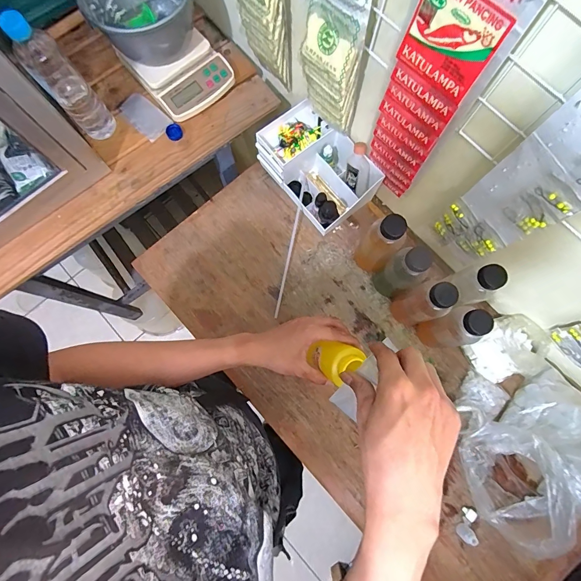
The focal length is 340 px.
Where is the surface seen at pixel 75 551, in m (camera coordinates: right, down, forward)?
(-0.123, 0.150, 0.196)

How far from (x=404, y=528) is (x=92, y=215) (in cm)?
69.1

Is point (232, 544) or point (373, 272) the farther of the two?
point (373, 272)

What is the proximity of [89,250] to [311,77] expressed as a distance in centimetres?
108.3

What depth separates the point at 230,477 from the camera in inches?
12.75

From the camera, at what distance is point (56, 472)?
0.212 metres

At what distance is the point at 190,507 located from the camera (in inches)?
11.05

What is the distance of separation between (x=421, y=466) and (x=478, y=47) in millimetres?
405

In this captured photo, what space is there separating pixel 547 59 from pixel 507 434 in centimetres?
56.4

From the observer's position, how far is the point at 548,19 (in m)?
0.317

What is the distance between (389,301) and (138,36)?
0.658 metres

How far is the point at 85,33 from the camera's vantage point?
0.723 m

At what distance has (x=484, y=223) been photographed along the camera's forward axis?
52.3 cm

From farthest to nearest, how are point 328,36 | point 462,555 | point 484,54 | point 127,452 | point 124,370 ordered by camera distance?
point 462,555
point 328,36
point 124,370
point 484,54
point 127,452

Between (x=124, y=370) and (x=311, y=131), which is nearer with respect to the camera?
(x=124, y=370)

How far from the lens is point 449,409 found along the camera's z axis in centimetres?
28.8

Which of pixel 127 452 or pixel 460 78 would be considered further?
pixel 460 78

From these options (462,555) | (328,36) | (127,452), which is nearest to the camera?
(127,452)

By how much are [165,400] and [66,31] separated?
0.834m

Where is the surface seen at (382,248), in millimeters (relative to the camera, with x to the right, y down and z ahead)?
(160, -74, 595)

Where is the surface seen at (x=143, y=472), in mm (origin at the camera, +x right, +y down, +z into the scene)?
(-113, 139, 261)

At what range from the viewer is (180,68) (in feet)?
2.191

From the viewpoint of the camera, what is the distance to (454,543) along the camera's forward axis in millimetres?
628
